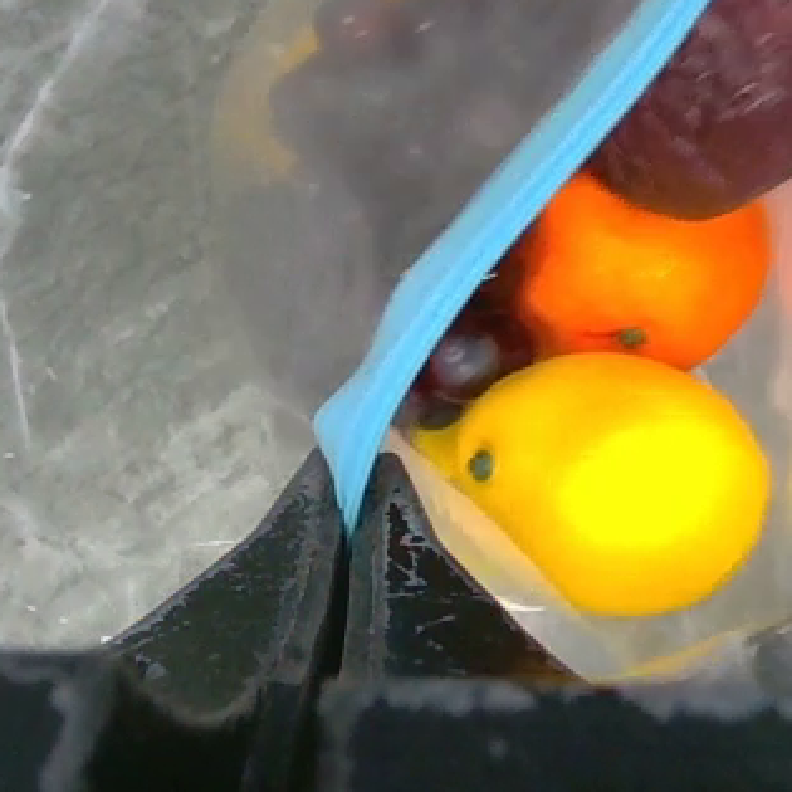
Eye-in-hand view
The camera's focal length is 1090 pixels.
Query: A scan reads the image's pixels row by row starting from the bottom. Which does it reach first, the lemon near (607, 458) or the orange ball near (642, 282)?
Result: the lemon
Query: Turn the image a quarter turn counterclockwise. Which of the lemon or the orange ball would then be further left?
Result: the orange ball
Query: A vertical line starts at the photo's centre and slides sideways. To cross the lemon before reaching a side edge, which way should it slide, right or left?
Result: right
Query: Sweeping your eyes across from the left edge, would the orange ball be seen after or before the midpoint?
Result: after
